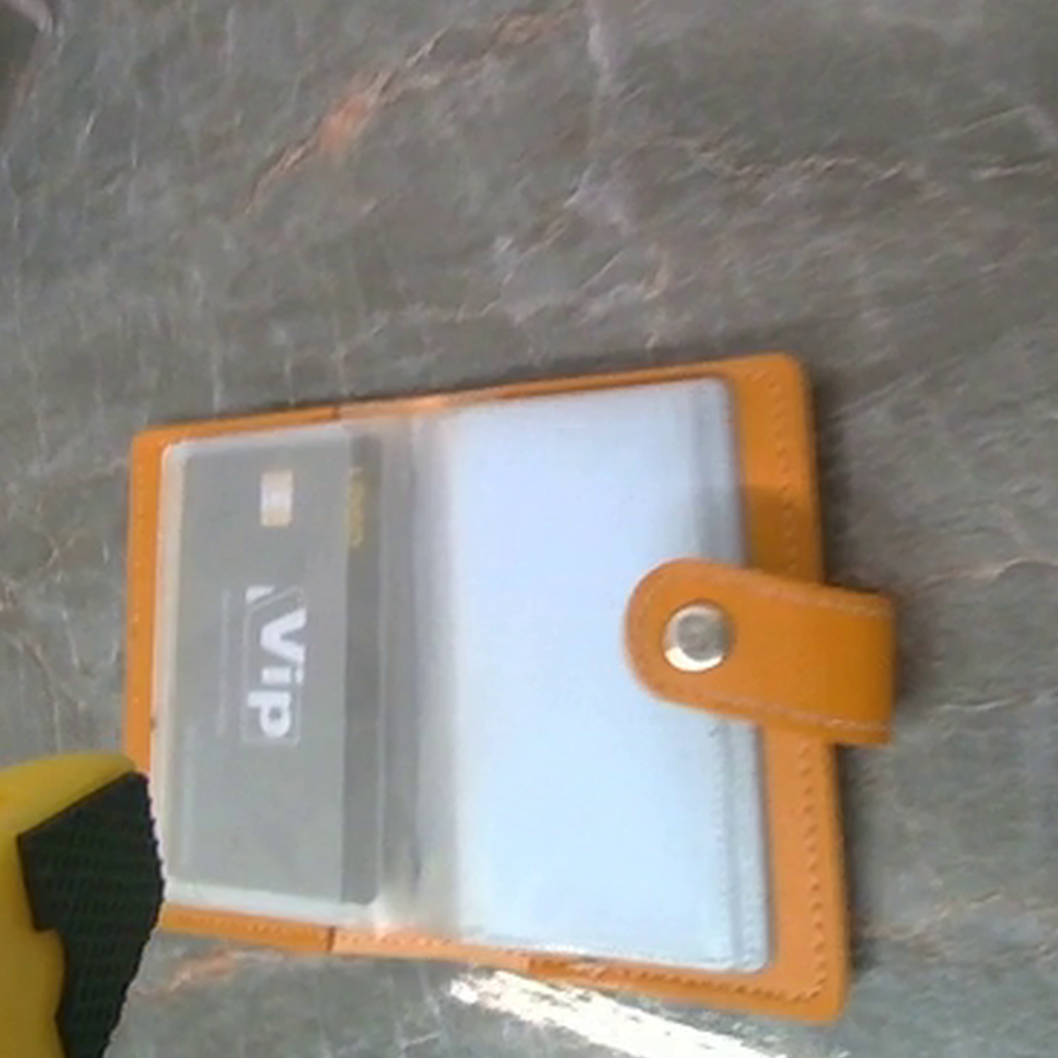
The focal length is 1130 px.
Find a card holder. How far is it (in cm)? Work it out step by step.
Pixel: (596, 672)
Opposite edges: (499, 964), (519, 387)
Size in pixels = √((519 - 499)² + (964 - 387)²) = 577 px
Real size ≈ 10.2 cm
Depth = focal length × real size / size in pixels = 1130 × 10.2 / 577 = 20.0 cm
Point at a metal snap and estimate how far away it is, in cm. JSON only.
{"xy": [695, 628], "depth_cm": 16.7}
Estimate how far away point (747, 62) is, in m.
0.204
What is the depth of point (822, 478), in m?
0.190
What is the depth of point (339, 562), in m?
0.217
